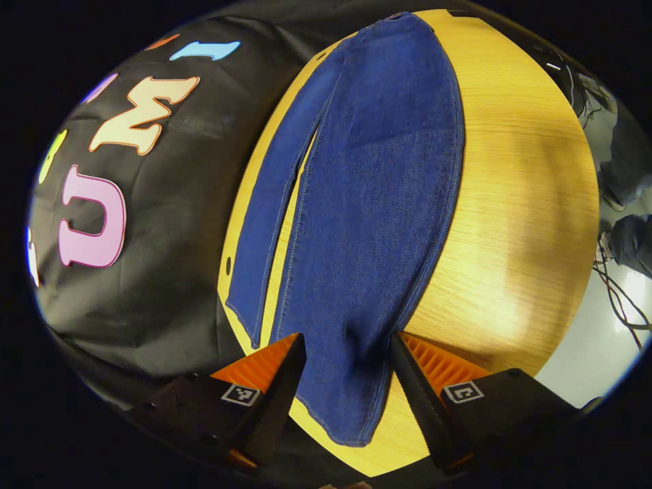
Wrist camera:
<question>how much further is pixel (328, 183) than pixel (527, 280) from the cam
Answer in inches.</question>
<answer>5.6 inches</answer>
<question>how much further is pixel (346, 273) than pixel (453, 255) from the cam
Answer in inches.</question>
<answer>2.6 inches</answer>
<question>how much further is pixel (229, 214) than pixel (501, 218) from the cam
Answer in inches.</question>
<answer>23.9 inches</answer>
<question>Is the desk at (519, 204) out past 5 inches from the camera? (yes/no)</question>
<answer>no</answer>
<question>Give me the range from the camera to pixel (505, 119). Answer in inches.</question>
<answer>3.1 inches</answer>
